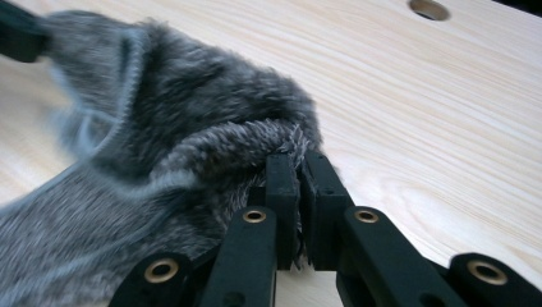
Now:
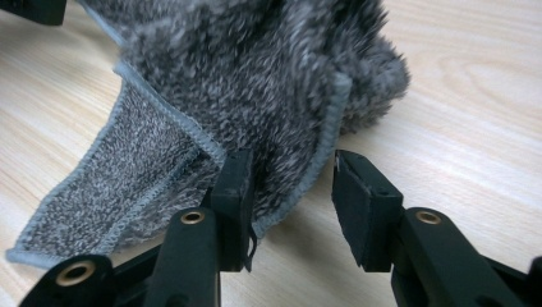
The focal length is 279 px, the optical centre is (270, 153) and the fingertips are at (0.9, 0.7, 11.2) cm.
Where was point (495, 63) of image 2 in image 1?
[424, 189]
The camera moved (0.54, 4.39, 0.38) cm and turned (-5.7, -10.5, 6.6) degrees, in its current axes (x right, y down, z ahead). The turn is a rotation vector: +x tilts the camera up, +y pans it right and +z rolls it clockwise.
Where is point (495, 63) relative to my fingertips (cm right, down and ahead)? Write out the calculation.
Same point in image 1: (424, 189)
Lens distortion: small
Corrected for the turn = (424, 189) rotated by (5.7, 10.5, -6.6) degrees = (500, 141)
Shift in y = 141 - 63 = 78 px
Pixels from centre = 141 - 153 = -12 px
Depth = (focal length * move down - pixels from centre * move ahead) / shift = (279 * 4.39 - (-12) * 0.38) / 78 = (1224.81 - (-4.56)) / 78 = 1229.37 / 78 = 15.8 cm
Right of the camera = (x - centre x) * depth / focal length = (495 - 270) * 15.8 / 279 = 12.7 cm
Down from the camera = (y - centre y) * depth / focal length = (63 - 153) * 15.8 / 279 = -5.1 cm
From the fingertips = (right, down, depth) - fingertips = (12.7, -5.1, 15.8) - (0.9, 0.7, 11.2) = (11.8, -5.8, 4.6) cm
Between the fingers? no
